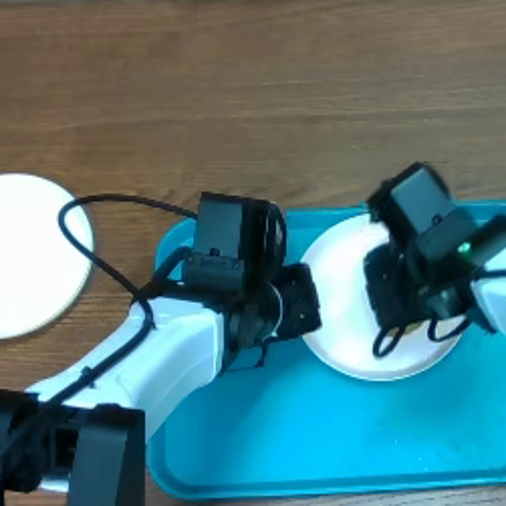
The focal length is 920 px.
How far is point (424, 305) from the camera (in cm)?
80.8
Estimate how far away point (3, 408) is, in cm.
47.2
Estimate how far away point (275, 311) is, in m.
0.812
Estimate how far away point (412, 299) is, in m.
0.819
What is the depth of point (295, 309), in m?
0.842
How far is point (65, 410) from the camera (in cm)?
48.9
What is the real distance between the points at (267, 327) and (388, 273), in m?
0.122
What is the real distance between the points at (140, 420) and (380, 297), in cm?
38.7
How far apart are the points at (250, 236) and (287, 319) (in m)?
0.120
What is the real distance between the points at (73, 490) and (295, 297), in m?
0.399
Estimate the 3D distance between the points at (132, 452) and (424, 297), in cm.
37.9
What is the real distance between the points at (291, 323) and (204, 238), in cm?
14.7
